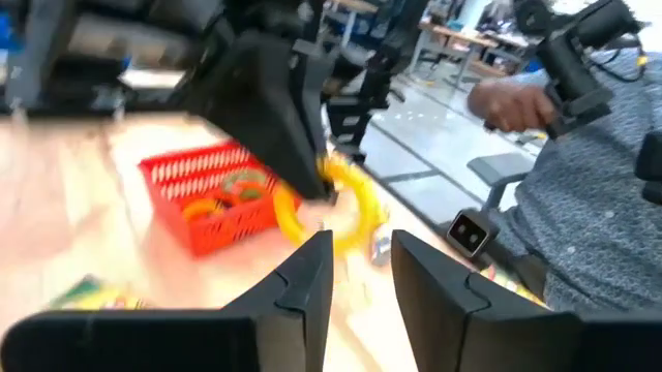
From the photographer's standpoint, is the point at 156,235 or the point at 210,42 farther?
the point at 156,235

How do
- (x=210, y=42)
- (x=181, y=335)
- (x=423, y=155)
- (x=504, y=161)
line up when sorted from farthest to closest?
1. (x=423, y=155)
2. (x=504, y=161)
3. (x=210, y=42)
4. (x=181, y=335)

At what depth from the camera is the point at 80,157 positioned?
15.54 inches

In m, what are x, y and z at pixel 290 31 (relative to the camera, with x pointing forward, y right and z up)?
(0.175, -0.023, 0.083)

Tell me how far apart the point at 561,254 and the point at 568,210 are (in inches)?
3.64

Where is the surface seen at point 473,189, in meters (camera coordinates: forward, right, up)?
(2.540, 1.060, -0.003)

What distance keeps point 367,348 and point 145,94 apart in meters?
0.501

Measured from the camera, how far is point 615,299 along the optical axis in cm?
61.5

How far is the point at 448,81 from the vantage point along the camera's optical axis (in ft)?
18.396

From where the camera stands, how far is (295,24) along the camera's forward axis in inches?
6.93

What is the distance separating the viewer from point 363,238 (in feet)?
0.520

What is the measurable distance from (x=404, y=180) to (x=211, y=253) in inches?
85.27

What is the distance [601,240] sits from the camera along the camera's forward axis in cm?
63.5

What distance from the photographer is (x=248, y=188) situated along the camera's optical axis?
0.372m

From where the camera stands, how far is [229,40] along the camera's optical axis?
0.145m

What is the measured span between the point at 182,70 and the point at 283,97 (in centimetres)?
4.8

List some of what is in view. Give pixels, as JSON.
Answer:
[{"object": "band", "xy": [352, 203]}]

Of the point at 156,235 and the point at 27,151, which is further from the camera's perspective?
the point at 27,151
